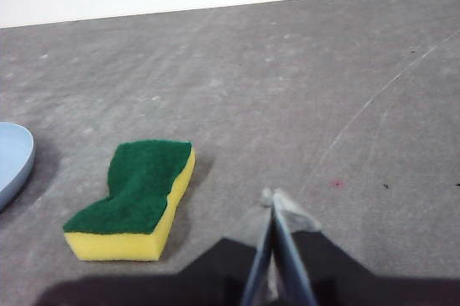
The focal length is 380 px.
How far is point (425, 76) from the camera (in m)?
0.428
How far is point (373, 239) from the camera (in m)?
0.258
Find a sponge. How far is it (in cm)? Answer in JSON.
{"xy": [127, 226], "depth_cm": 25.6}
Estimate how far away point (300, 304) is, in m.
0.084
